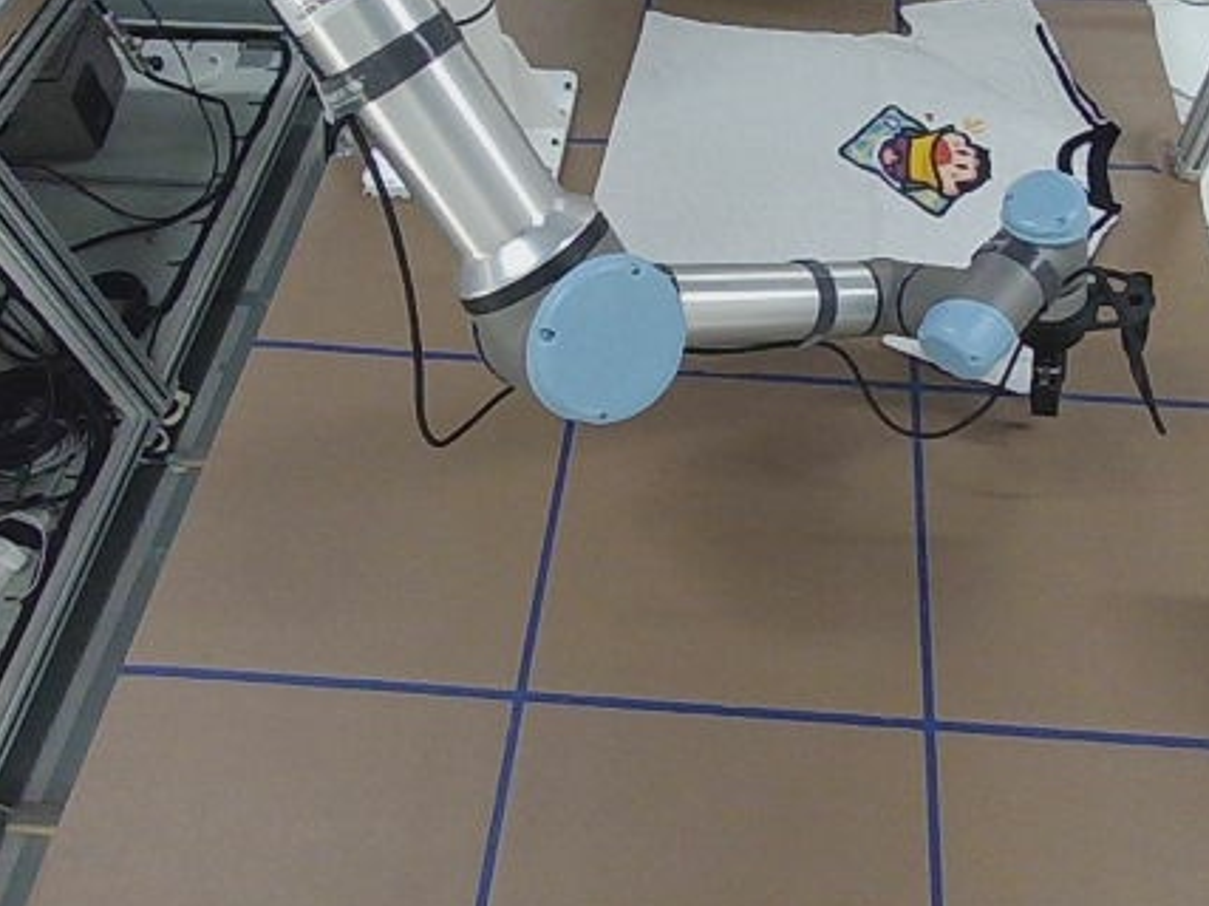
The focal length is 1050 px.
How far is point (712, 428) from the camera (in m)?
1.201
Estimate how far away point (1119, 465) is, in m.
1.175
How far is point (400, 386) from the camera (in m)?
1.239
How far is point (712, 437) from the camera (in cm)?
119.5
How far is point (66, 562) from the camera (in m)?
1.899
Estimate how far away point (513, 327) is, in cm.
68.9
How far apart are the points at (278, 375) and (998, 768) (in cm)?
90.8
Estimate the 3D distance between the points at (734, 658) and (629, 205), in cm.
64.6
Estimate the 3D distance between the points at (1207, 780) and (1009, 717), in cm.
18.6
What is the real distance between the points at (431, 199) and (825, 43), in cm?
109.5
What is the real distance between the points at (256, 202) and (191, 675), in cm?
176.5
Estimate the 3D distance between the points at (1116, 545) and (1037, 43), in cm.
85.7
